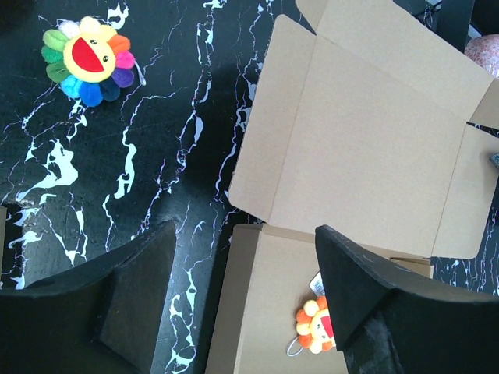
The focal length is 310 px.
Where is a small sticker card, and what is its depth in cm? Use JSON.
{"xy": [316, 284], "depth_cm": 37.5}
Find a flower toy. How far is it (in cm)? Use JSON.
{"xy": [89, 58], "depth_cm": 25.3}
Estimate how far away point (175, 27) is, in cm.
30.6
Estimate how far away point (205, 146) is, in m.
0.318
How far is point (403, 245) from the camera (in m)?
0.361
